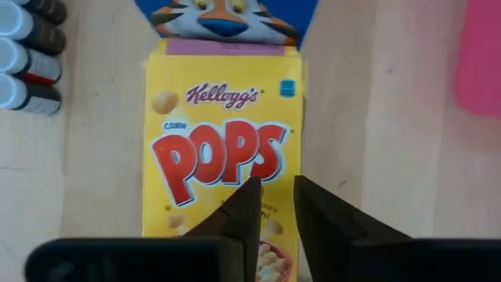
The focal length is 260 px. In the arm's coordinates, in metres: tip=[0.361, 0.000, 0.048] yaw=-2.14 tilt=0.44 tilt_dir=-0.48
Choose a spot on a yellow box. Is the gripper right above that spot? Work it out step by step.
Yellow box: at (223, 149)
Spot straight below the gripper: (276, 185)
Offset right in the image ≈ -0.022 m
Offset up in the image ≈ 0.016 m
Image right, in the arm's axes = (cos(yaw), sin(yaw)) = (cos(-2.14), sin(-2.14)) = (-0.539, -0.842)
Image up, in the arm's axes = (-sin(yaw), cos(yaw)) = (0.842, -0.539)
Move = offset right × image right + offset up × image up = -0.022 × (-0.539, -0.842) + 0.016 × (0.842, -0.539) = (0.025, 0.010) m
Goal = tip + move = (0.361, 0.000) + (0.025, 0.010) = (0.386, 0.010) m
Distance to move = √(0.025² + 0.010²) = 0.027 m
Lined up (within 0.02 m)? 0.027 ≥ 0.02, so no
